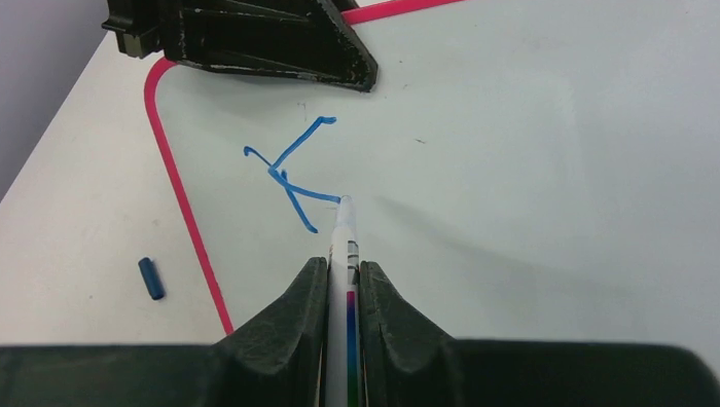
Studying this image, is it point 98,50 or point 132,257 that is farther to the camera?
point 98,50

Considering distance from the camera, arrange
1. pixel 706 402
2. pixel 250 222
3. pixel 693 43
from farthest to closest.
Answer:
1. pixel 250 222
2. pixel 693 43
3. pixel 706 402

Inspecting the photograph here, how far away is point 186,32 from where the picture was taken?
17.6 cm

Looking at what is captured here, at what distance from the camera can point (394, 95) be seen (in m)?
0.199

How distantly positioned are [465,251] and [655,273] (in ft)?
0.278

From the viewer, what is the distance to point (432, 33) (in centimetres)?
18.7

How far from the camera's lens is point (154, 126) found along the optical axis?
0.718ft

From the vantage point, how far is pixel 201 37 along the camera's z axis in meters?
0.181

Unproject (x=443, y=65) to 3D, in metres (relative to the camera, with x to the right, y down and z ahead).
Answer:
(0.035, -0.058, 0.190)

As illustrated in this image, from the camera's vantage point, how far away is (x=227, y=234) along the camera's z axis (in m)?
0.234

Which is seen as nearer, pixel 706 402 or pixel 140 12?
pixel 706 402

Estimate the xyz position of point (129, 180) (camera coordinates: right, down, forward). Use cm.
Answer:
(-24.1, -2.4, 46.0)

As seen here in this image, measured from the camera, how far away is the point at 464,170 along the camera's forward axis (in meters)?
0.202

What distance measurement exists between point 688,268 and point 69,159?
567 mm

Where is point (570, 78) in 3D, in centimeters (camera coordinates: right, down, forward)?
(8.4, -5.0, 18.1)

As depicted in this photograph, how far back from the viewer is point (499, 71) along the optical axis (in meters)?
0.186

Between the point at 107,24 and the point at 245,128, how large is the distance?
2.71 inches

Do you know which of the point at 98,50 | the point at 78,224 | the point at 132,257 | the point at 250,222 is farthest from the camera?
the point at 98,50

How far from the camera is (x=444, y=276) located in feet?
0.714

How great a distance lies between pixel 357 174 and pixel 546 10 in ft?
0.334

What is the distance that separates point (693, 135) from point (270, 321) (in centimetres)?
18.0

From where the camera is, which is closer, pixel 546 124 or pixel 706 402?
pixel 706 402

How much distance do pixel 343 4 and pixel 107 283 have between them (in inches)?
14.59
